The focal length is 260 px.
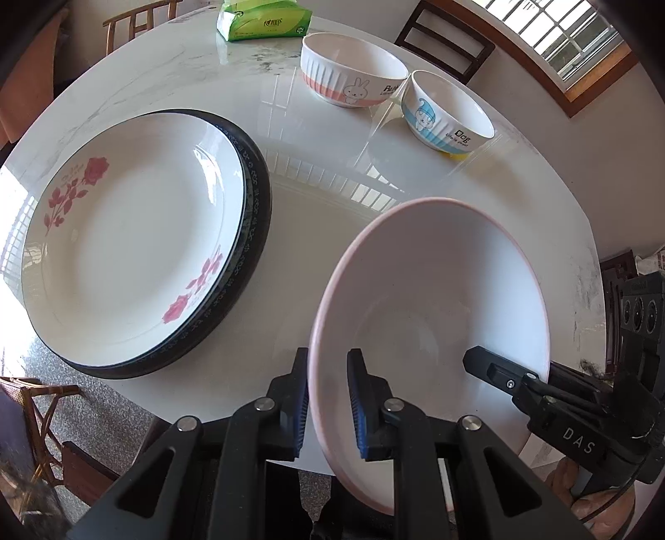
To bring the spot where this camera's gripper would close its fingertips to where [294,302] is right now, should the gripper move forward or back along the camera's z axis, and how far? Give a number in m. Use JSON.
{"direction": "forward", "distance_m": 0.028}

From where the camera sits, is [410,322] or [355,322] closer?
[355,322]

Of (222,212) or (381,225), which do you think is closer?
(381,225)

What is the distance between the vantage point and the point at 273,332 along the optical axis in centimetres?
15.0

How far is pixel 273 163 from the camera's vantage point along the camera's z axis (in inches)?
7.13

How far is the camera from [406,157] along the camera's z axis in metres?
0.226

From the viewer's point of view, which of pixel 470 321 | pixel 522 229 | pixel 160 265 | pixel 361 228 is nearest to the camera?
pixel 160 265

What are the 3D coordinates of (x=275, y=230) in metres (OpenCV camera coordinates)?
(-0.036, -0.038, 0.167)

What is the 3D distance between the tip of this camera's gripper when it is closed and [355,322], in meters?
0.024

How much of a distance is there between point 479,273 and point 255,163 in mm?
155

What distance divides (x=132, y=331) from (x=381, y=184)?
21.3cm

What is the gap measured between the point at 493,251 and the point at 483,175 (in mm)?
214

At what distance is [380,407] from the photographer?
0.252ft

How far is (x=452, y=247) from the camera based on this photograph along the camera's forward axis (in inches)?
5.34

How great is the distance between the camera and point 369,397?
0.082 meters

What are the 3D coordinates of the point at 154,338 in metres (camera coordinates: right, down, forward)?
(-0.083, 0.024, 0.100)

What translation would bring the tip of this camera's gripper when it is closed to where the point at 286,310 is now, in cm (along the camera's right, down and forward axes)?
(-2.6, -2.0, 2.5)

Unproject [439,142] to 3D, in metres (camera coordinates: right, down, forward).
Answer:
(0.115, -0.150, 0.216)

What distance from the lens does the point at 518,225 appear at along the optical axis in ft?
0.867

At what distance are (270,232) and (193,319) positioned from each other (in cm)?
8.3

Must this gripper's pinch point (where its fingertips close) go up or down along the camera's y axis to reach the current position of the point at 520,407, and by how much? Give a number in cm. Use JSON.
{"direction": "down", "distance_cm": 3.2}

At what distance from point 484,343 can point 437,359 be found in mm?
36

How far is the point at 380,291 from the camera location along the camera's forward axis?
145mm

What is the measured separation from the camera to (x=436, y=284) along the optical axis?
154 mm

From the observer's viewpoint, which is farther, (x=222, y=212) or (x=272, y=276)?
(x=272, y=276)

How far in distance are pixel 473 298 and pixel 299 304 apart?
11.5 cm

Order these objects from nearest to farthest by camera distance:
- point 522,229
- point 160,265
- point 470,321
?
point 160,265 < point 470,321 < point 522,229
